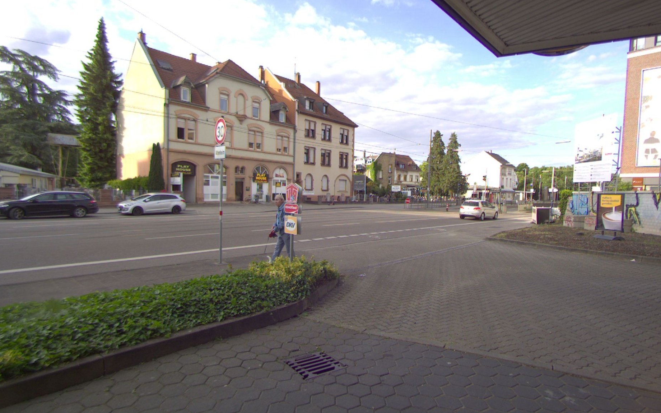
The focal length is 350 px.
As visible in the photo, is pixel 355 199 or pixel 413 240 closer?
pixel 413 240

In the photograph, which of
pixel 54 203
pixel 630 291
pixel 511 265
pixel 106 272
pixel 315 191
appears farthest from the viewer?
pixel 315 191

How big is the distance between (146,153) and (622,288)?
124ft

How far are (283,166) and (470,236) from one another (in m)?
32.3

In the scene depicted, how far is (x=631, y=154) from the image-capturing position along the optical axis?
1254 inches

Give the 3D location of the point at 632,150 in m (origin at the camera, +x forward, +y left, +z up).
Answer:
(31.83, -27.66, 4.91)

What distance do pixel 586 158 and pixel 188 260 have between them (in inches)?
756

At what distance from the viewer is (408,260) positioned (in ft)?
30.1

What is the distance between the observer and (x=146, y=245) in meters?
10.9

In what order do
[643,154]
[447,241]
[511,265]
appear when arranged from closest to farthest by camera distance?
[511,265], [447,241], [643,154]

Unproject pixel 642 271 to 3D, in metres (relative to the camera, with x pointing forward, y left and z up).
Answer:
(7.14, -6.45, -1.29)

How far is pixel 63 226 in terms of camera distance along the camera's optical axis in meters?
14.8

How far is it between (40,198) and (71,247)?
13.8 meters

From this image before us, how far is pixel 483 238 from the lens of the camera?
13653 mm

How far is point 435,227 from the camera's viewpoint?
18772 millimetres

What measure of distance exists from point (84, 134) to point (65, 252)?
36.5 metres

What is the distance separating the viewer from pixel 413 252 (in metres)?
10.5

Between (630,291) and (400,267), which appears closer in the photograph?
(630,291)

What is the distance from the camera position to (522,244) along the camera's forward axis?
11.6 metres

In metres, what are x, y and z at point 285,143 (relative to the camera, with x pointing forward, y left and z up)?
(44.09, 5.48, 7.49)

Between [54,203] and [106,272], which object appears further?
[54,203]

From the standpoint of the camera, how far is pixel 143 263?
28.3 feet

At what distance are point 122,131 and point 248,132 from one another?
44.2 feet
